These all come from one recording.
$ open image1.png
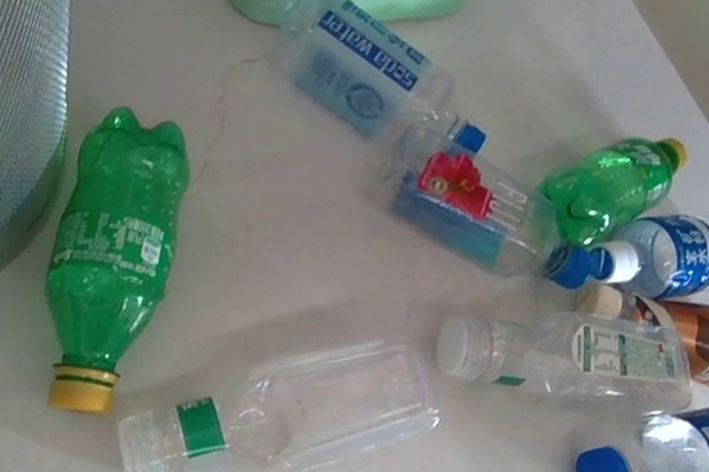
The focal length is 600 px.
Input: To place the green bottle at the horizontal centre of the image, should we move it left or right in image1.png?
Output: right
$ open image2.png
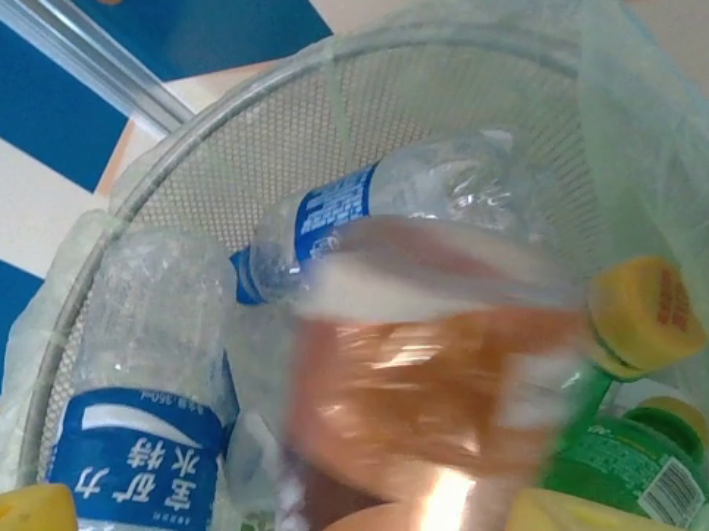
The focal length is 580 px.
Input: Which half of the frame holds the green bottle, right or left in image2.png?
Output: right
